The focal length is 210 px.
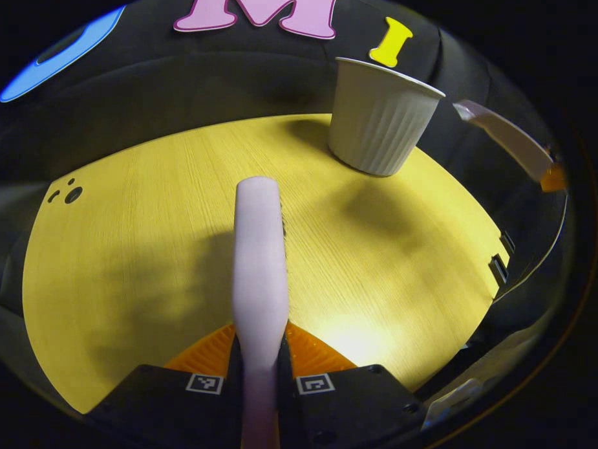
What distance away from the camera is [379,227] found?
31.2cm

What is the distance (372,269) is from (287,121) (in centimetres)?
44.4

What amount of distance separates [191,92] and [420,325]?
596mm

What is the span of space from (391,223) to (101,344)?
18.26 inches

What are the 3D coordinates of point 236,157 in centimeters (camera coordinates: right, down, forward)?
(-11.1, -14.2, 35.2)

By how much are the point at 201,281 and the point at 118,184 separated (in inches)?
10.80

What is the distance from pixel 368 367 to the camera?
0.07m

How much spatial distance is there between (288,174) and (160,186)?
21.9 cm

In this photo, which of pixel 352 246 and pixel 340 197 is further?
pixel 340 197

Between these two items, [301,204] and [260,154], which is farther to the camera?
[260,154]

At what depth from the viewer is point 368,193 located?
35.8 centimetres

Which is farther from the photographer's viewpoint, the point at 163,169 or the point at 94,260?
the point at 163,169

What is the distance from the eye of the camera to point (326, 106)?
1.653 ft

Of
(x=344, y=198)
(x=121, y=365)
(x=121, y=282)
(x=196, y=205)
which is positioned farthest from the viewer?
(x=344, y=198)

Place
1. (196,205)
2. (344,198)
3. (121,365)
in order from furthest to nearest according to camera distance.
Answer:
(344,198)
(196,205)
(121,365)

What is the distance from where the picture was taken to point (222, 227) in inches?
10.14

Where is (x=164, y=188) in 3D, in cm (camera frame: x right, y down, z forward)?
(-21.3, -6.9, 27.7)

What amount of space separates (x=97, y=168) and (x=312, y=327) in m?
0.53

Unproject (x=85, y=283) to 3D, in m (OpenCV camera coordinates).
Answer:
(-0.281, 0.090, 0.153)

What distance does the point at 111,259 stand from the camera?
0.19 m

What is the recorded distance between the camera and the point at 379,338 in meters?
0.21

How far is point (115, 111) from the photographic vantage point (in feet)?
0.71

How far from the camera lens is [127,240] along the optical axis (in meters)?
0.21
